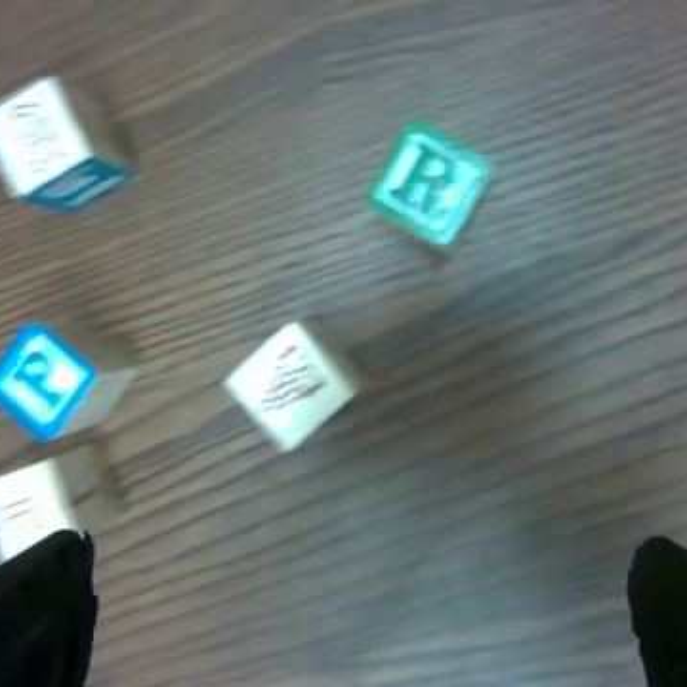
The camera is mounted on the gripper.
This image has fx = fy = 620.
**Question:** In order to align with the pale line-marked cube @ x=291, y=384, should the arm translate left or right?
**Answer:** left

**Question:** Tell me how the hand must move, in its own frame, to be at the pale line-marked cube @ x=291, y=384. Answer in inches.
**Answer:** left 1.1, down 0.9 and forward 3.9

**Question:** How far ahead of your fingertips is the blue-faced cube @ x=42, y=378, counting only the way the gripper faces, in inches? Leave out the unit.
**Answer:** 4.2

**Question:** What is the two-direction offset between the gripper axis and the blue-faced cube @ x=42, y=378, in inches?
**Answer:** left 4.4 and down 1.0

